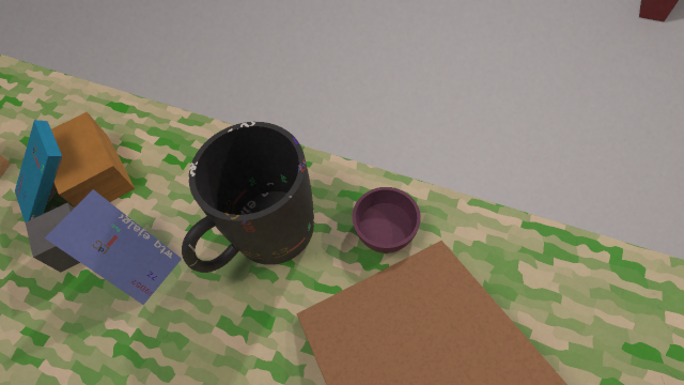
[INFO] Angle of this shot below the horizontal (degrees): 60
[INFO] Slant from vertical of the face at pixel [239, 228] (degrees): 1
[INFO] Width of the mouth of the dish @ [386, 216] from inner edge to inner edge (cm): 5.5
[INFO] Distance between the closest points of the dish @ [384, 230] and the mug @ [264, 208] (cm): 3.5
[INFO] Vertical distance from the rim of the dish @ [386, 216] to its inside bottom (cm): 2.0
